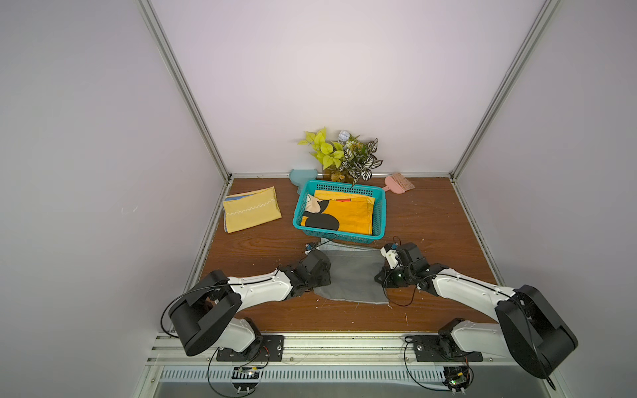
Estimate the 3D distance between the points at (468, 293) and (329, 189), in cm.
67.3
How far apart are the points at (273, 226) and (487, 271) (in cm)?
87.4
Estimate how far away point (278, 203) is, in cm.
112.9
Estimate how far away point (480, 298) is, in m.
0.499
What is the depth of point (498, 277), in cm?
94.1
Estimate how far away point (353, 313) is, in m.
0.816
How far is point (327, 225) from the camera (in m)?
0.964
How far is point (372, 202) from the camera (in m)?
1.065
